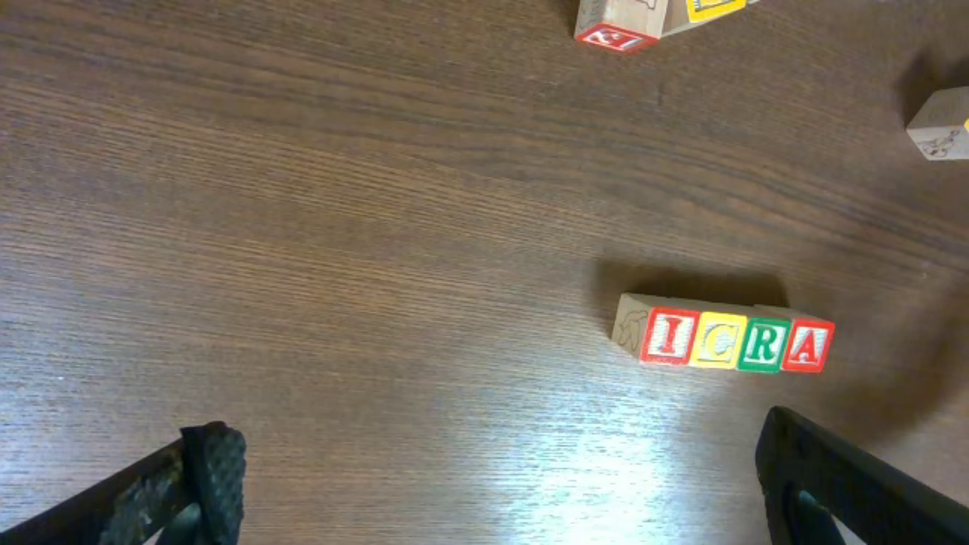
In camera coordinates, the block @ <936, 129> has a depth of 28.4 cm.
From the hand's current position, the block @ <936, 129> is to the right.
